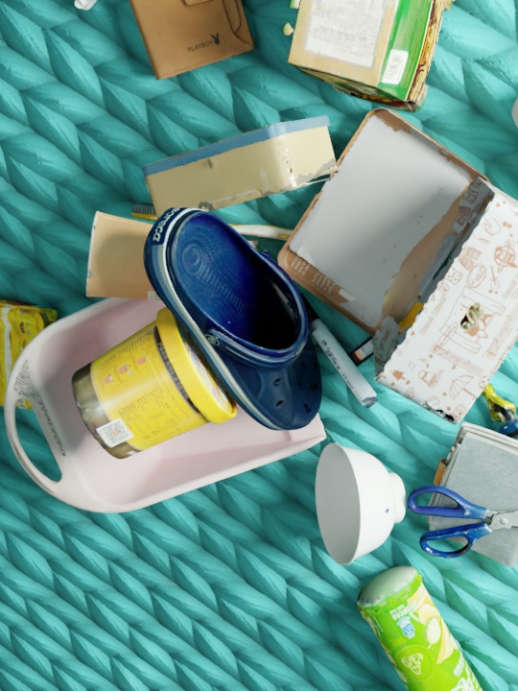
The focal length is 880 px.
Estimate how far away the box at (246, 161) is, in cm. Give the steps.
Edges: (133, 208), (335, 156)
Real size across the line of sight ≈ 18.5 cm
Size in the image = sqrt((335 - 133)^2 + (208 - 156)^2) = 209 px
Depth = focal length * real size / size in the image = 880 * 18.5 / 209 = 77.9 cm
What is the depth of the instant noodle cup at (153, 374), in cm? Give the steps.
Edges: (91, 433), (200, 357)
Real size across the line of sight ≈ 12.2 cm
Size in the image = sqrt((200 - 91)^2 + (433 - 357)^2) = 133 px
Depth = focal length * real size / size in the image = 880 * 12.2 / 133 = 80.7 cm
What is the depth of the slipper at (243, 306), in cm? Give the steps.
Edges: (166, 209), (314, 418)
Real size across the line of sight ≈ 22.6 cm
Size in the image = sqrt((314 - 166)^2 + (418 - 209)^2) = 256 px
Depth = focal length * real size / size in the image = 880 * 22.6 / 256 = 77.7 cm
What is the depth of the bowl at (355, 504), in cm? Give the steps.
Edges: (346, 446), (346, 565)
Real size across the line of sight ≈ 11.7 cm
Size in the image = 565 - 446 = 119 px
Depth = focal length * real size / size in the image = 880 * 11.7 / 119 = 86.5 cm
